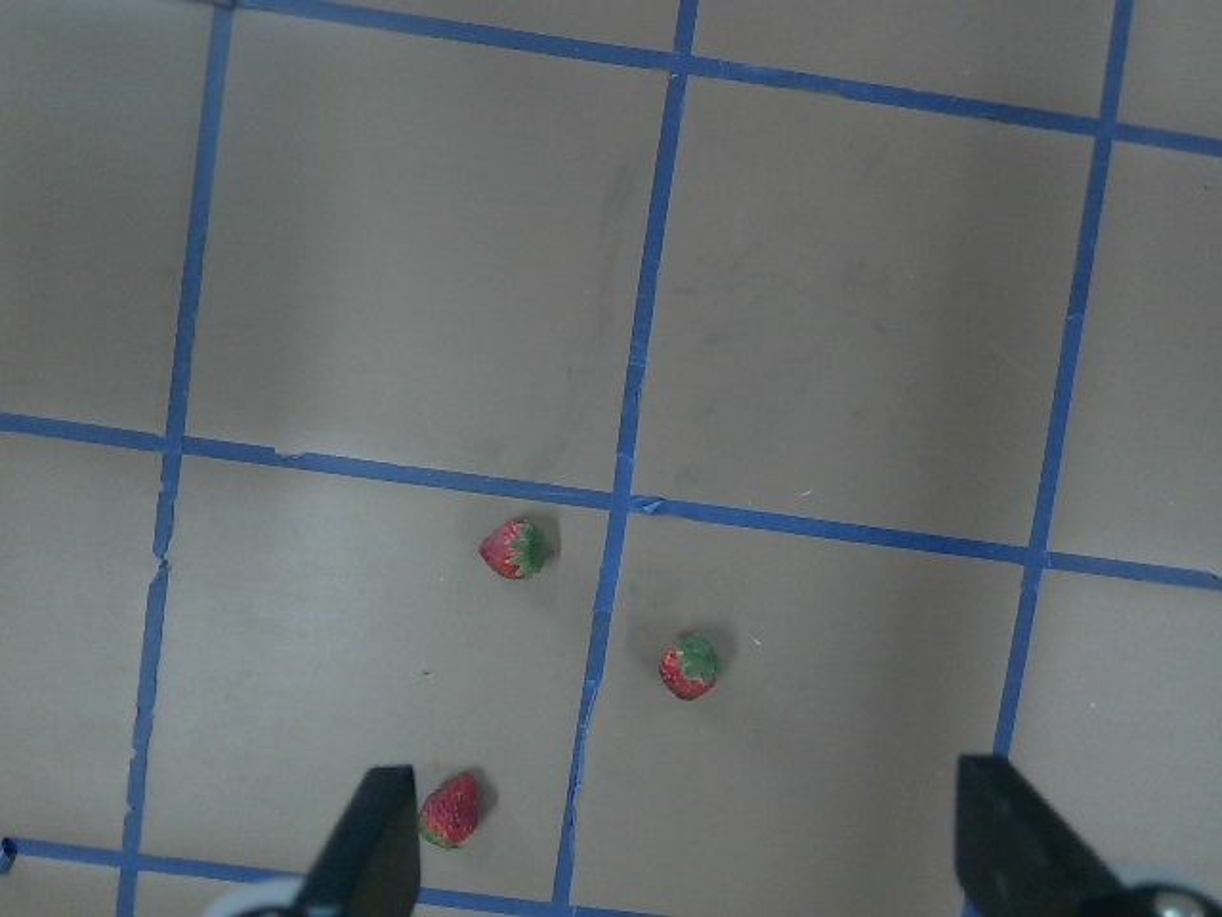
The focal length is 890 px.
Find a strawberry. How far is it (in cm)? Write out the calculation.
Position in the image: (447, 820)
Endpoints: (433, 792), (473, 831)
Size in pixels = √((473 - 433)² + (831 - 792)²) = 56 px
Actual size ≈ 3.0 cm
Distance from the camera = focal length × actual size / size in pixels = 890 × 3.0 / 56 = 47.7 cm
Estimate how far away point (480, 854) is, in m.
0.502
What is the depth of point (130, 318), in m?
0.473
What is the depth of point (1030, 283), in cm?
48.5
